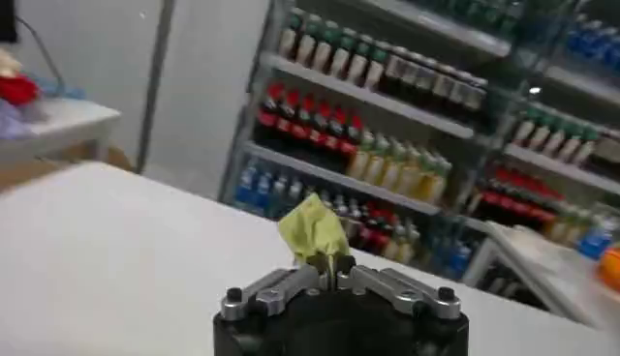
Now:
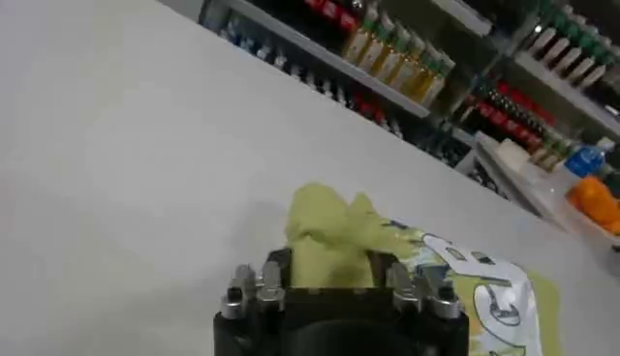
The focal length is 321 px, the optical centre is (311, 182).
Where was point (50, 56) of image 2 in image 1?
[142, 292]
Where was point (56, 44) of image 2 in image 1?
[144, 280]
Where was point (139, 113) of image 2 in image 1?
[197, 328]
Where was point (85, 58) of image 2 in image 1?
[162, 287]
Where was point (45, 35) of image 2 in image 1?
[138, 274]
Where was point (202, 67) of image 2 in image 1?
[237, 268]
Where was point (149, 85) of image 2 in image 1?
[202, 299]
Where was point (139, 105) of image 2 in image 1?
[197, 320]
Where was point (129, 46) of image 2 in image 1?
[187, 265]
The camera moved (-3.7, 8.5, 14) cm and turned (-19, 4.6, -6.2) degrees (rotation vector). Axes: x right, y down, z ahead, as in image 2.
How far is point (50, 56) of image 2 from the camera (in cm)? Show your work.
Match in image 1: (142, 292)
Lens distortion: small
With the camera's turn undone = (142, 292) rotated by (19, -4.6, 6.2) degrees = (111, 164)
Shift in y = 164 - 56 = 108 px
Pixels from centre = 164 - 182 = -18 px
Depth = (focal length × move down - pixels from centre × move ahead) / shift = (321 × 8.5 - (-18) × 14) / 108 = (2728.5 - (-252)) / 108 = 2980.5 / 108 = 27.6 cm
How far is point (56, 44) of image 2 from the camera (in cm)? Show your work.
Match in image 1: (144, 280)
Lens distortion: small
With the camera's turn undone = (144, 280) rotated by (19, -4.6, 6.2) degrees = (112, 153)
Shift in y = 153 - 44 = 109 px
Pixels from centre = 153 - 182 = -29 px
Depth = (focal length × move down - pixels from centre × move ahead) / shift = (321 × 8.5 - (-29) × 14) / 109 = (2728.5 - (-406)) / 109 = 3134.5 / 109 = 28.8 cm
